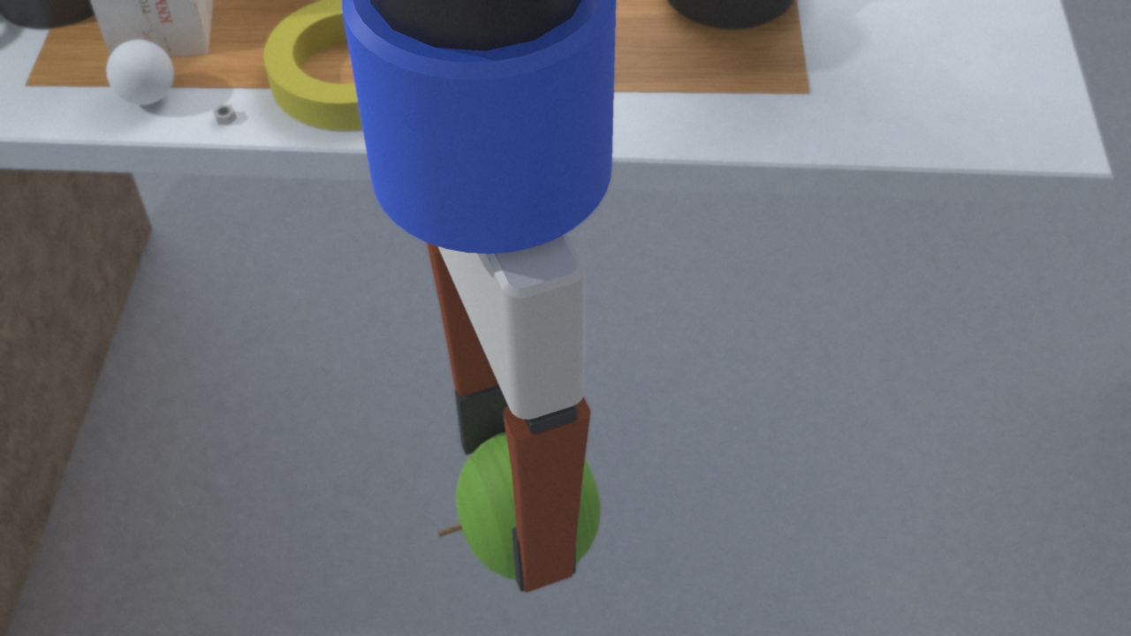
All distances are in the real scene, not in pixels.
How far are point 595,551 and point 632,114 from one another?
959mm

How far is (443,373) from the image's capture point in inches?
75.55

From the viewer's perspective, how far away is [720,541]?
173.5cm

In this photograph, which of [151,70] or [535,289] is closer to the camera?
[535,289]

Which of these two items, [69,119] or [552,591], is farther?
[552,591]

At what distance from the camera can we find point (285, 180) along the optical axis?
2180 mm

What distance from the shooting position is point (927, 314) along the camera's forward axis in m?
1.980

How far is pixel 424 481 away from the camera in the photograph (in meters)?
1.800

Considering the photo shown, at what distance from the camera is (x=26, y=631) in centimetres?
166.4

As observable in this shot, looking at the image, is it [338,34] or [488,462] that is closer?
[488,462]

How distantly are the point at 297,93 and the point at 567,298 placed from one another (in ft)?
1.756

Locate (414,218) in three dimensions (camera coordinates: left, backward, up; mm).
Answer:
(42, -367, 28)

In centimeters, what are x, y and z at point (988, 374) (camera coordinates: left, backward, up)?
(-61.5, -190.5, -8.3)

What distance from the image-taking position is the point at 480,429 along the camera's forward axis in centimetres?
54.6

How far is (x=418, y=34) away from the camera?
12.75 inches

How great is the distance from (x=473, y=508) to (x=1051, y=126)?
0.536 metres

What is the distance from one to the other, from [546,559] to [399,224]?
17.3 cm

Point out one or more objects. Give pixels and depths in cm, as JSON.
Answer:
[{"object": "ball", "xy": [140, 71], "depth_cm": 85.6}]
